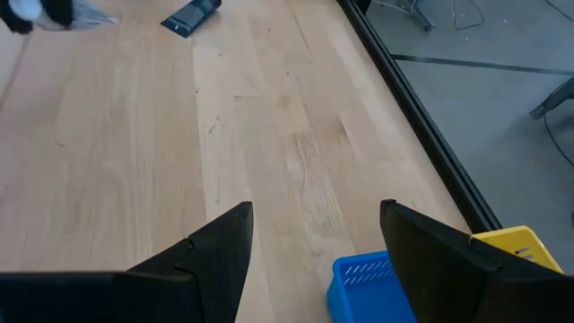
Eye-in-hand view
Input: How far is point (207, 221) from where the picture was taken (cm)?
Output: 27.2 cm
Input: Is point (537, 172) or is point (12, 221) the farther one from the camera?
Output: point (537, 172)
Input: Of the two, point (532, 293) and point (478, 224), which is closest to the camera?
Output: point (532, 293)
Input: Tell me the distance between the camera and point (355, 202). [cm]
Output: 32.4 cm
Input: How much distance separates the camera from point (122, 82) (cm)?
Output: 34.5 cm
Input: Find the distance between point (12, 221) and point (532, 293). [cm]
Output: 32.6 cm
